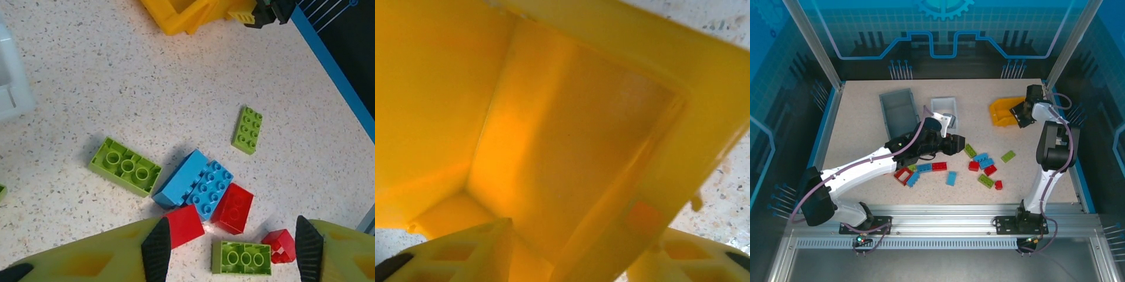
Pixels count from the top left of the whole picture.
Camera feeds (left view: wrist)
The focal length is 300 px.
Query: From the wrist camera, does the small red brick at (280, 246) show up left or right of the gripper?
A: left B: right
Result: B
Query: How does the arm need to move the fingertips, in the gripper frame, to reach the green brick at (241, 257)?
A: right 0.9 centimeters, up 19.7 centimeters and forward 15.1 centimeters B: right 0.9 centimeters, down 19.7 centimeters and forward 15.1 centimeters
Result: B
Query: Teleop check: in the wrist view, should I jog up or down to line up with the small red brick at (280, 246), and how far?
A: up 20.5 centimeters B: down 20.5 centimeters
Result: B
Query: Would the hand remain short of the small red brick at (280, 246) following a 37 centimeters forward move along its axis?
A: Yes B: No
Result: B
